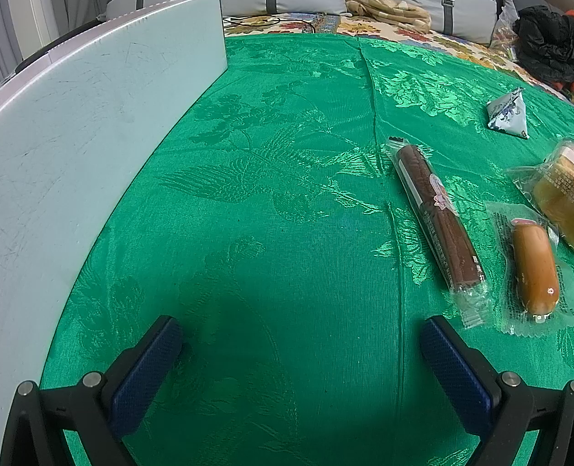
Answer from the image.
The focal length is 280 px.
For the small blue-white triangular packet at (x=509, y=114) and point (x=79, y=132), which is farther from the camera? the small blue-white triangular packet at (x=509, y=114)
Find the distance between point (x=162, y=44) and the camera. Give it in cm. 16.3 cm
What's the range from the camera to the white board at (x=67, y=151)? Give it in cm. 11.0 cm
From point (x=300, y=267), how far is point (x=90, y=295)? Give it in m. 0.115 m
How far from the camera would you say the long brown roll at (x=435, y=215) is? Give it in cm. 12.9 cm
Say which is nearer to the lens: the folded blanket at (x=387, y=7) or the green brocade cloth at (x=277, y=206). the green brocade cloth
